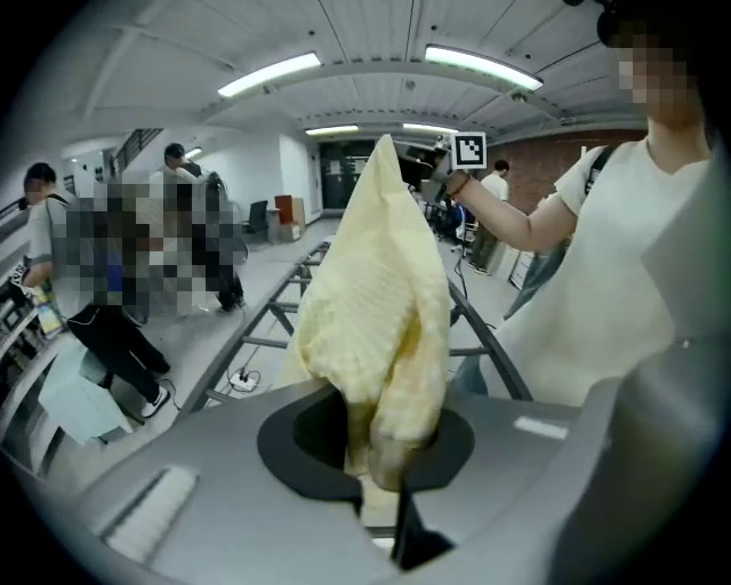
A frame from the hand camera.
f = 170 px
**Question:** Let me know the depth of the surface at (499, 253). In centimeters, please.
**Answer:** 225.2cm

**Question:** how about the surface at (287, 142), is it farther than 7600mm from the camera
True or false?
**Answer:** false

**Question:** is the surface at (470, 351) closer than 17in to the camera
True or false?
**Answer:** true

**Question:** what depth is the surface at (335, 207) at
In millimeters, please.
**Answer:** 6017mm

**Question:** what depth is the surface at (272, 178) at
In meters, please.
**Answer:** 3.297m

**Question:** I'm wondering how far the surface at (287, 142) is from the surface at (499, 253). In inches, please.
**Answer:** 193.0in

